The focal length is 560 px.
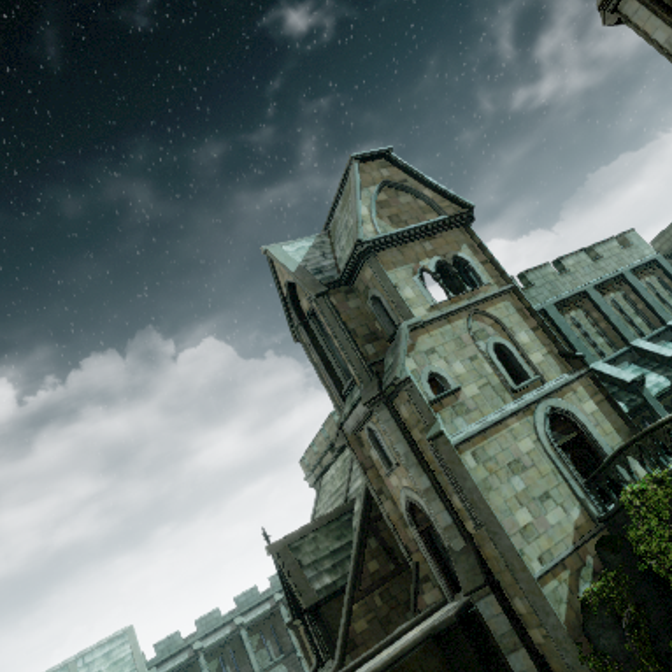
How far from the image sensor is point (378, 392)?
884 inches

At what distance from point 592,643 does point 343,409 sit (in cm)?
1221

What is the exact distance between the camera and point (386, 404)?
22.8 meters

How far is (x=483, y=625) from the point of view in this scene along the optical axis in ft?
66.3

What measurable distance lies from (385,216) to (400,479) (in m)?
11.2

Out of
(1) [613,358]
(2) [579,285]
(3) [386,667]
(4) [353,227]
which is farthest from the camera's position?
(2) [579,285]

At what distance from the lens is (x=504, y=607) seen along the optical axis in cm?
1979

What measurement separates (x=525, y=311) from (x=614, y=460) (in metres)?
7.44

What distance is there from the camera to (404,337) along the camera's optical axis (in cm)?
2174

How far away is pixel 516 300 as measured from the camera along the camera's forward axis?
968 inches

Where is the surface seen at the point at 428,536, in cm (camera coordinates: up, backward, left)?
(-763, -2357, -367)

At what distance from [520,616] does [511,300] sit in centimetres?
1170

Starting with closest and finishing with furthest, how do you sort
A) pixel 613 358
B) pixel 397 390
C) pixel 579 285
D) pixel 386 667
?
pixel 386 667
pixel 397 390
pixel 613 358
pixel 579 285

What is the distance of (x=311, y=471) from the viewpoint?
4365 cm

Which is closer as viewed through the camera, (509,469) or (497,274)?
(509,469)

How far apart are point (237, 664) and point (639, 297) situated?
4280 cm

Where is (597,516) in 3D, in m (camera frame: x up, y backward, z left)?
(-5.93, -20.27, -8.91)

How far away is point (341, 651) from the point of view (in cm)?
2580

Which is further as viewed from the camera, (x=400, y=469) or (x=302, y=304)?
(x=302, y=304)

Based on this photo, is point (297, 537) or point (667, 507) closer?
point (667, 507)

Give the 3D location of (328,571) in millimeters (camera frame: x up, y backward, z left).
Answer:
(-10696, -28228, 324)

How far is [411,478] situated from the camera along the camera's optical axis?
2218 centimetres

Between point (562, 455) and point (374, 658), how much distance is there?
9.86 m
